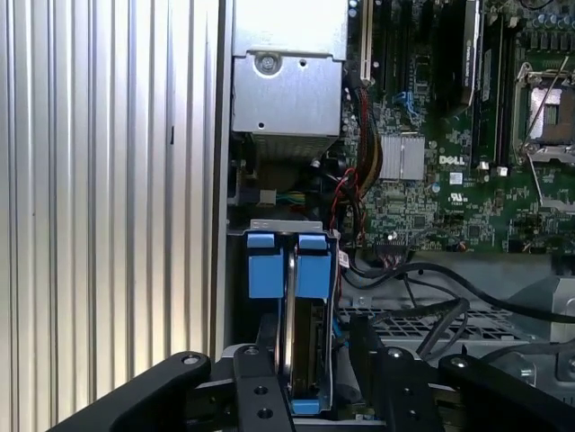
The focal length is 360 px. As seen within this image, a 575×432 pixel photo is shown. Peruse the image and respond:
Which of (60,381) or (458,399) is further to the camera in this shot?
(60,381)

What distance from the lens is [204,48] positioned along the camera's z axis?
14.40 inches

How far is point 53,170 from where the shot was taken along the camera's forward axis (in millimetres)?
358

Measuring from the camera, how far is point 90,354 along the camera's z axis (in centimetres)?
36.8

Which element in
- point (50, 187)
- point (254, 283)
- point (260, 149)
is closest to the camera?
point (254, 283)

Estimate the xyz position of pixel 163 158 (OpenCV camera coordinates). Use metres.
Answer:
(-0.127, -0.064, 0.367)

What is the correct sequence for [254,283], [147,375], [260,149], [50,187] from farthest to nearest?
1. [50,187]
2. [260,149]
3. [254,283]
4. [147,375]

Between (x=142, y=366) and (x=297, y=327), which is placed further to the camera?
(x=142, y=366)

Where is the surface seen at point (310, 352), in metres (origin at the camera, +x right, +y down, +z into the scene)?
(0.015, 0.084, 0.226)

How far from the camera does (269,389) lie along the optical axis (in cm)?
9.4

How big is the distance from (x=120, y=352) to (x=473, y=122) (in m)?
0.432

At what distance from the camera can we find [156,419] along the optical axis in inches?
3.70

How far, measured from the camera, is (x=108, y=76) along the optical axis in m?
0.359

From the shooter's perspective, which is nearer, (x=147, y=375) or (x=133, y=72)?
(x=147, y=375)

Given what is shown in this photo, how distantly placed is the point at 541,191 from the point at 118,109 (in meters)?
0.444

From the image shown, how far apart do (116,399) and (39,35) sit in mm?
406

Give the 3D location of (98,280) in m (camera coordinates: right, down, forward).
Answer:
(-0.194, 0.061, 0.365)

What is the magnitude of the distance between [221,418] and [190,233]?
0.281m

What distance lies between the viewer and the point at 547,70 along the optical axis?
1.161 feet

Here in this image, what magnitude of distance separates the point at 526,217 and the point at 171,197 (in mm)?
369

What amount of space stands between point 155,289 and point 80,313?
0.081 meters

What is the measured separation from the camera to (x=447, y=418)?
10.4 centimetres

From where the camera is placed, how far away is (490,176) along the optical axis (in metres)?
0.361
